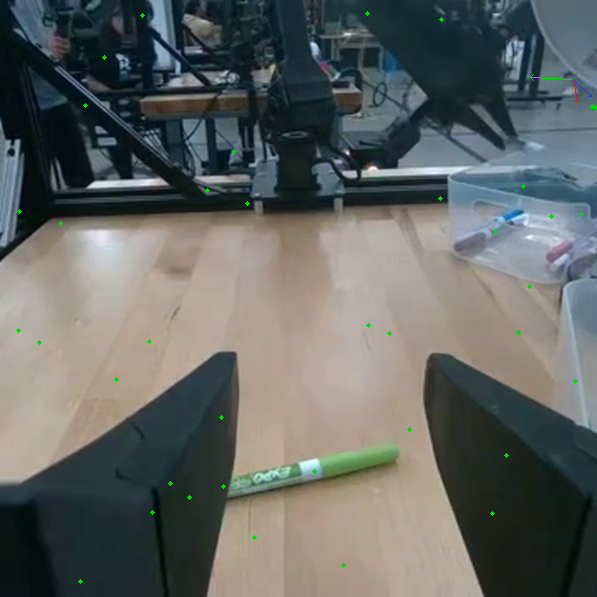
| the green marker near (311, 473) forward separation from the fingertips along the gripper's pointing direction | 15 cm |
